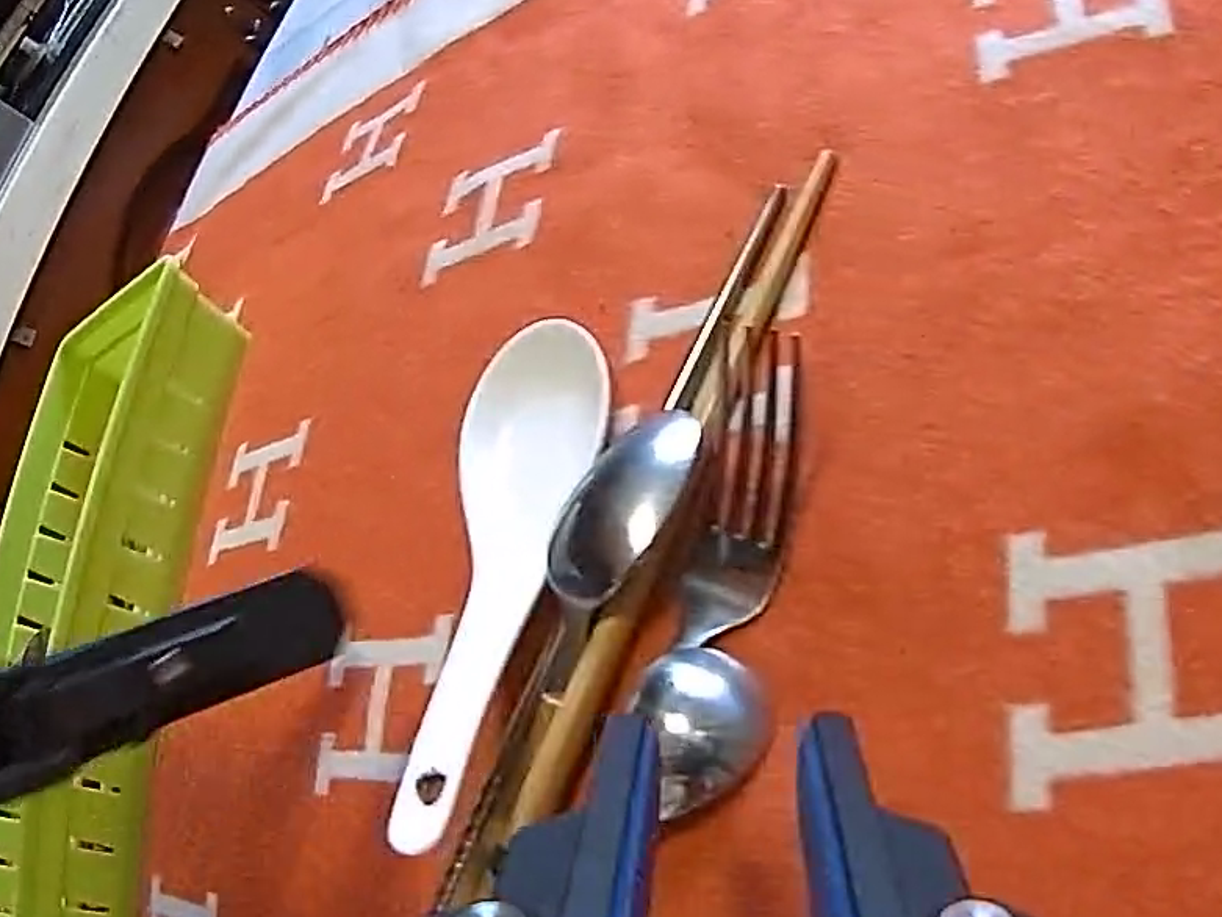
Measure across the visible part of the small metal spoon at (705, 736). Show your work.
Real size ≈ 2.8 cm
Edges: (683, 647), (721, 797)
Apparent size = √((721 − 683)² + (797 − 647)²) = 155 px
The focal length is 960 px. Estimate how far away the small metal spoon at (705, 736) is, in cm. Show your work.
Depth = focal length × real size ÷ apparent size = 960 × 2.8 ÷ 155 = 17.3 cm
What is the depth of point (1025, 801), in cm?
13.7
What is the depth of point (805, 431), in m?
0.185
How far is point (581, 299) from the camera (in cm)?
23.4
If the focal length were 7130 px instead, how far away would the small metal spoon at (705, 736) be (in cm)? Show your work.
Depth = focal length × real size ÷ apparent size = 7130 × 2.8 ÷ 155 = 128.8 cm
